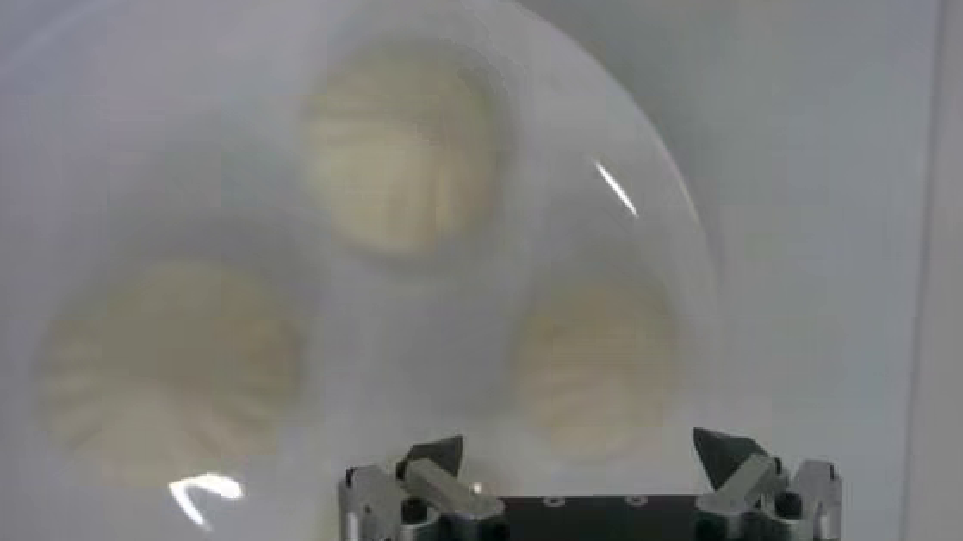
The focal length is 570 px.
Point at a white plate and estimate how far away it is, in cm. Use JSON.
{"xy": [150, 102], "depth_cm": 21.2}
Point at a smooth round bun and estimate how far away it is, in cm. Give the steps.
Location: (169, 357)
Opposite edges: (126, 282), (212, 469)
Apparent size = √((212 - 126)² + (469 - 282)²) = 206 px
Actual size ≈ 8.0 cm
Distance = focal length · actual size / apparent size = 570 · 8.0 / 206 = 22.1 cm
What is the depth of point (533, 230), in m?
0.267
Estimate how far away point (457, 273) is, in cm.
25.8
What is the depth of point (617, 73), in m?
0.284
